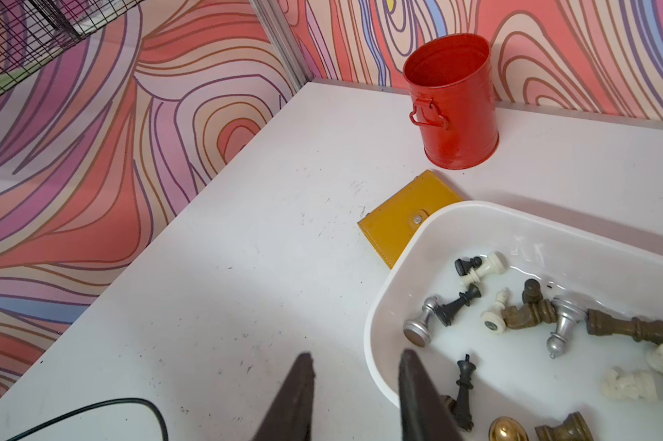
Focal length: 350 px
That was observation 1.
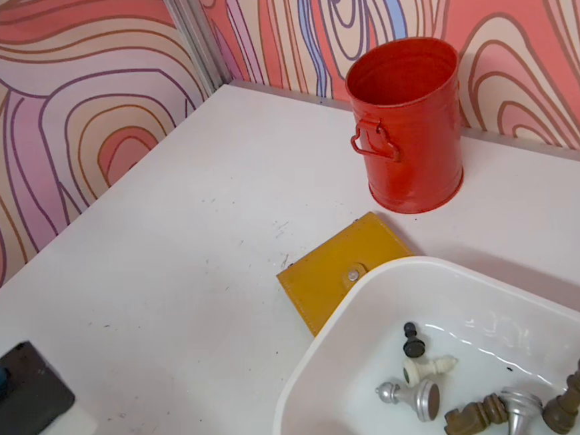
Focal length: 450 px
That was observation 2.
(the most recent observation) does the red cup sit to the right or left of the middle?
right
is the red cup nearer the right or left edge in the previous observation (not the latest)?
right
